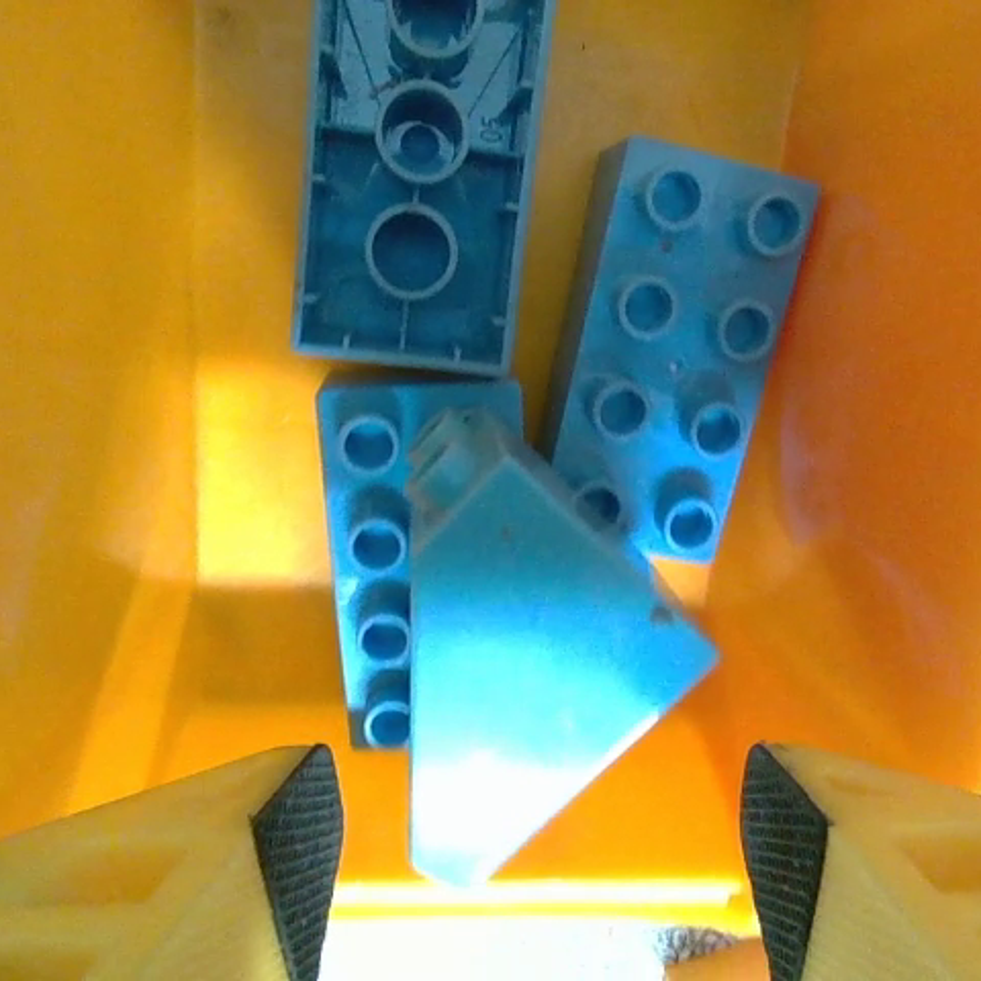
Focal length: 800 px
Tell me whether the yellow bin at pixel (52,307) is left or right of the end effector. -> left
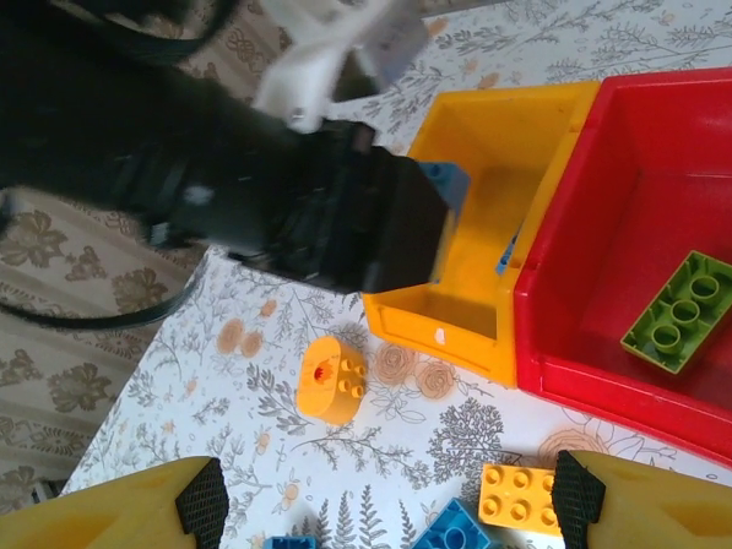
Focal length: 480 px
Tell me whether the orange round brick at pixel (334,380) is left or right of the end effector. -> left
